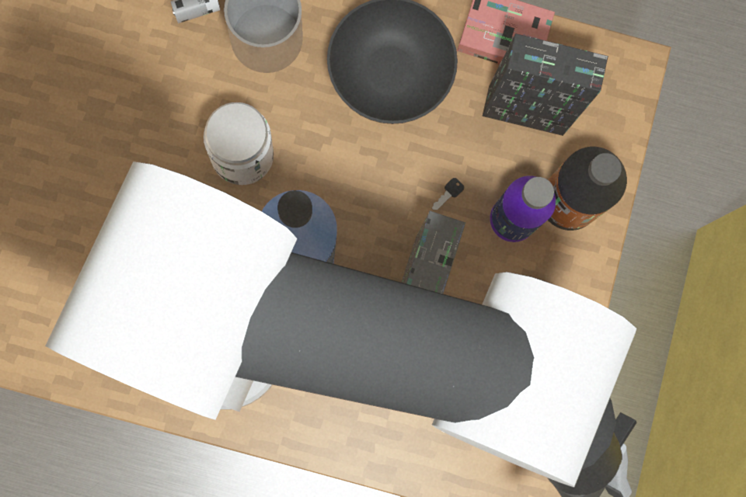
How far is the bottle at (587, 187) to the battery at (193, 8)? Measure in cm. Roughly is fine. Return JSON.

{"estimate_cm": 48}

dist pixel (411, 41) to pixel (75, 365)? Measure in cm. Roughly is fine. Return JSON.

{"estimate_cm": 52}

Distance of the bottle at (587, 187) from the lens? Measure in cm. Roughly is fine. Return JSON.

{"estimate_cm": 120}

